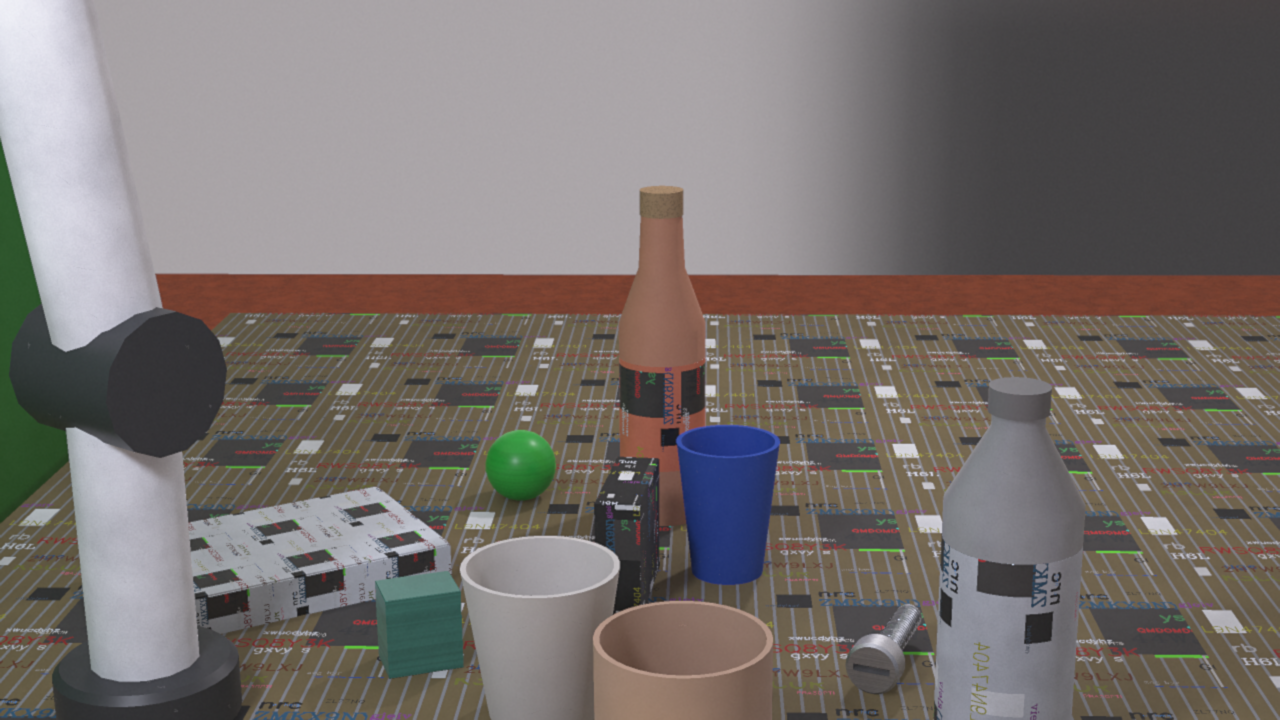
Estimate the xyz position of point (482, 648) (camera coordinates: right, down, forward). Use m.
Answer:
(-0.082, 0.151, 0.897)

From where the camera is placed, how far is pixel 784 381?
152.4cm

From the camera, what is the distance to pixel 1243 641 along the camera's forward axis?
39.59 inches

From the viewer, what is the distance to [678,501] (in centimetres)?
118.6

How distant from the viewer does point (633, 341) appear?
1161 millimetres

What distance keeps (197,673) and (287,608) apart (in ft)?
0.49

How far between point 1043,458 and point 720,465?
277mm

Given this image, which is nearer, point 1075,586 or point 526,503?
point 1075,586

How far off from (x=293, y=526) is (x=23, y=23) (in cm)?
43.8

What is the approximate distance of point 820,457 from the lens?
4.351 ft

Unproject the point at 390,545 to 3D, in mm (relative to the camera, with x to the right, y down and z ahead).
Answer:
(-159, 118, 1090)

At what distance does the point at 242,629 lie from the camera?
103.2 cm

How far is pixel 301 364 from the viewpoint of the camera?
1589 millimetres

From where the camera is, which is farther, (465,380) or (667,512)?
(465,380)

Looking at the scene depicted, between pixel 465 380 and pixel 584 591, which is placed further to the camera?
pixel 465 380

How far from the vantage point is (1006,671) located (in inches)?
32.90

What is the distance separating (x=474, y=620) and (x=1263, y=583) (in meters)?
0.52
